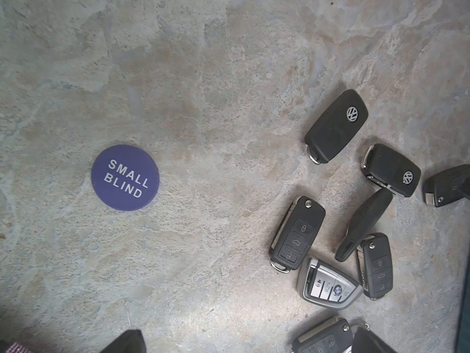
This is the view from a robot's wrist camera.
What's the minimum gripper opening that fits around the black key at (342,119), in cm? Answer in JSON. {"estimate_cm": 3.4}
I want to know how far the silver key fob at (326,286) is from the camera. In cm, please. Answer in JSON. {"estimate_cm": 22.1}
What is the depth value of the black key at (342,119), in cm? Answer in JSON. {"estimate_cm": 20.0}
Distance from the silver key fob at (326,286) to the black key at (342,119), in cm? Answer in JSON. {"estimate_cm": 14.7}
